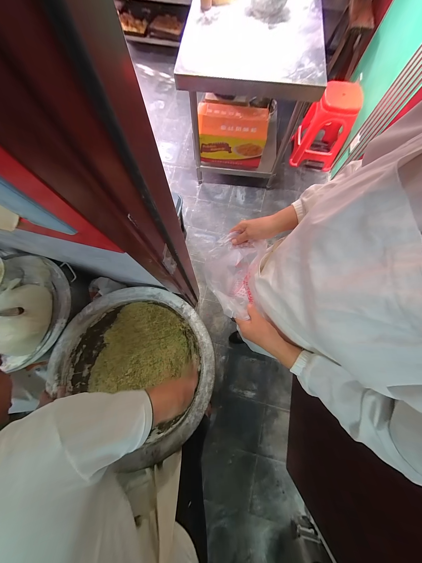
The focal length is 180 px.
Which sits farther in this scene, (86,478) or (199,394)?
(199,394)

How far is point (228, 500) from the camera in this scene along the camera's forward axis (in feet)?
3.704

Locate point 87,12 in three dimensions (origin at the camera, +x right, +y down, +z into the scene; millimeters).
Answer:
(-168, -365, 241)

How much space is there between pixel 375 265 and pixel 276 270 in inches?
8.20

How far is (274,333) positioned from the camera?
0.398m

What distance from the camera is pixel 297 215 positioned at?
42.3 centimetres

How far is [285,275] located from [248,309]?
0.498 ft

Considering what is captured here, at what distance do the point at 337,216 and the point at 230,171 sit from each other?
1.635 meters

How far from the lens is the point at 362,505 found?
78.2 centimetres

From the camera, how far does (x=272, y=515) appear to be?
3.610 ft

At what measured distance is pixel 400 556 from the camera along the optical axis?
0.618 m

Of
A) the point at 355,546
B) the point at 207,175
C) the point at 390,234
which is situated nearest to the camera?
the point at 390,234

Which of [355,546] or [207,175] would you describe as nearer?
[355,546]

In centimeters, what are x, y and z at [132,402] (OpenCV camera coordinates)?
(-18.1, 27.7, 40.6)

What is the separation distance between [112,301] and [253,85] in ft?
4.236

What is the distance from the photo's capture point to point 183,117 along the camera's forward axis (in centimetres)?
197.7

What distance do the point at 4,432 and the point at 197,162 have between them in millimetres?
1806

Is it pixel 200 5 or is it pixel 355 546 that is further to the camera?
pixel 200 5

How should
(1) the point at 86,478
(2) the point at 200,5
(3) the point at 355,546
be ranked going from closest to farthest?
(1) the point at 86,478 < (3) the point at 355,546 < (2) the point at 200,5

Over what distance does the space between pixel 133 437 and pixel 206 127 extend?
178.1 cm

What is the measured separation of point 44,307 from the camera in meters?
0.689

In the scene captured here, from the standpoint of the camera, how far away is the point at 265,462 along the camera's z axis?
3.834ft

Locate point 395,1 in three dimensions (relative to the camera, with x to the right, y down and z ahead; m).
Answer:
(1.229, -1.857, 1.179)
